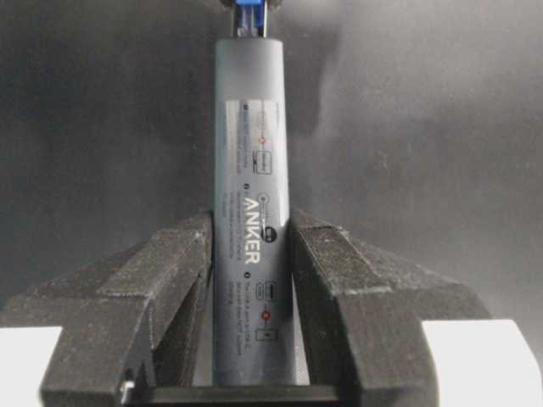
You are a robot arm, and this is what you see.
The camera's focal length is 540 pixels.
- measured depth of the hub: 6 inches.
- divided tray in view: NO.
